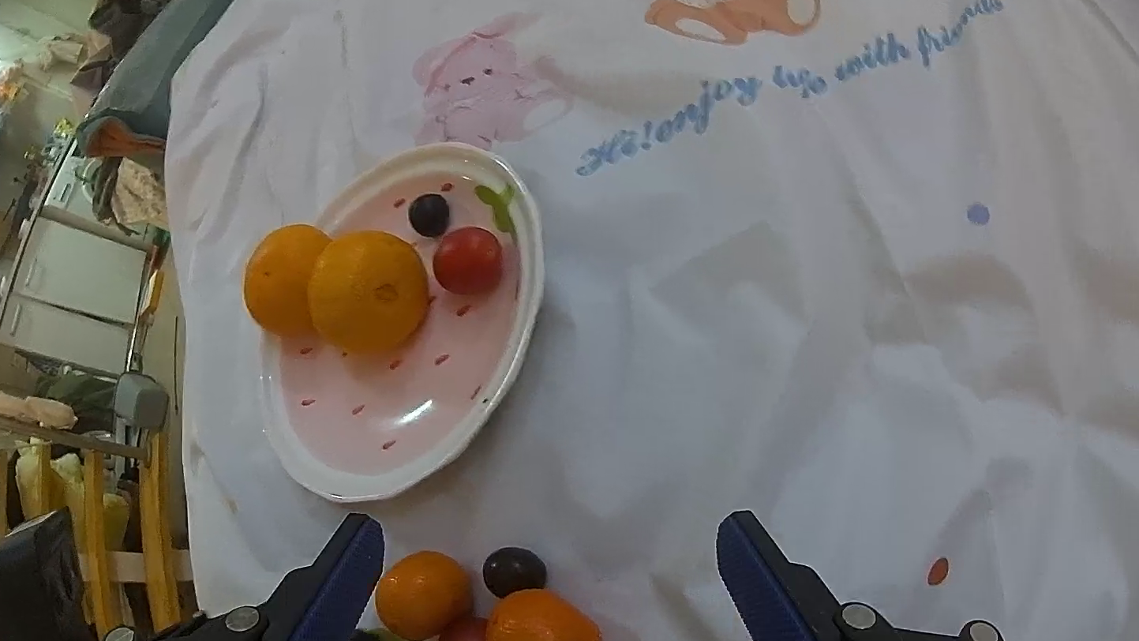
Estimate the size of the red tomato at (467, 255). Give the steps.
Actual size ≈ 3.2 cm
Edge pixels: (467, 226), (467, 294)
Size in pixels = 294 - 226 = 68 px
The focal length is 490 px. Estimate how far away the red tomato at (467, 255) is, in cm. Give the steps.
Distance from the camera = focal length · actual size / size in pixels = 490 · 3.2 / 68 = 23.1 cm
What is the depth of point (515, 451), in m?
0.205
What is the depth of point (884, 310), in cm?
14.7
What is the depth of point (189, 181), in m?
0.363
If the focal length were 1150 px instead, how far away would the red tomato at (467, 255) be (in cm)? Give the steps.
Distance from the camera = focal length · actual size / size in pixels = 1150 · 3.2 / 68 = 54.1 cm
